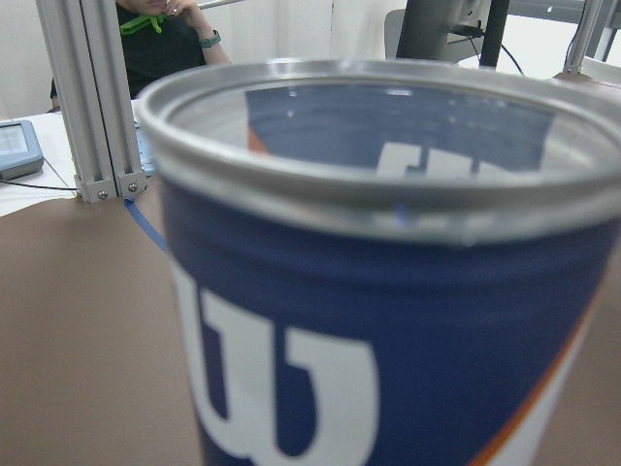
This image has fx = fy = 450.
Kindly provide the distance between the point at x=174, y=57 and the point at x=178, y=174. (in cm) 142.6
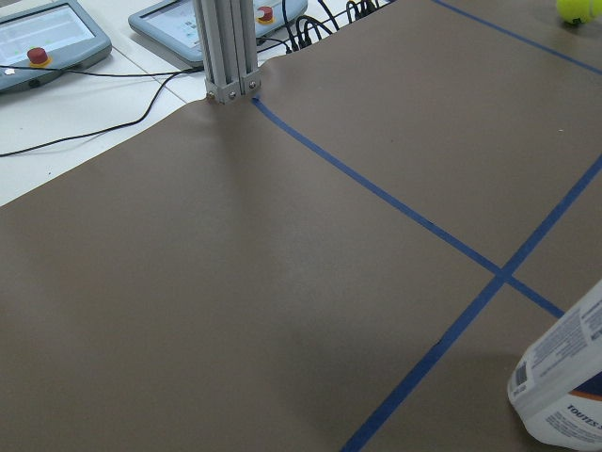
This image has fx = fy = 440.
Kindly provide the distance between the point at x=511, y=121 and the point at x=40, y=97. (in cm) 72.8
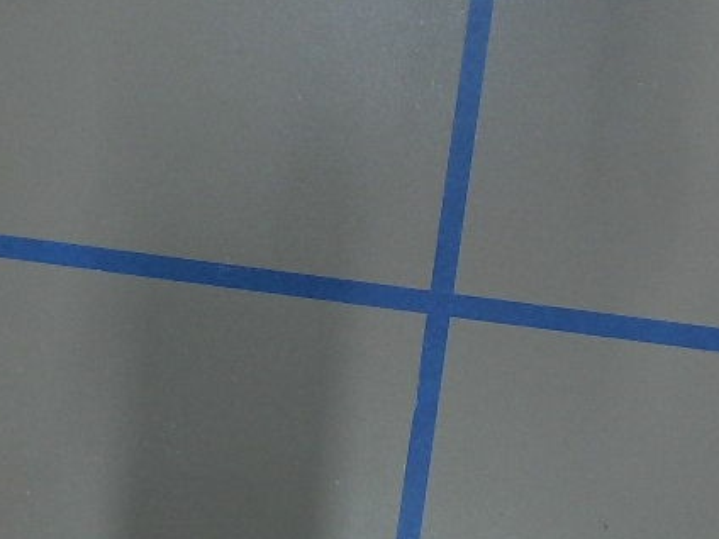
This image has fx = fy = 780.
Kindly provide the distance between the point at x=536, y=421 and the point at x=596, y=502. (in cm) 4.3
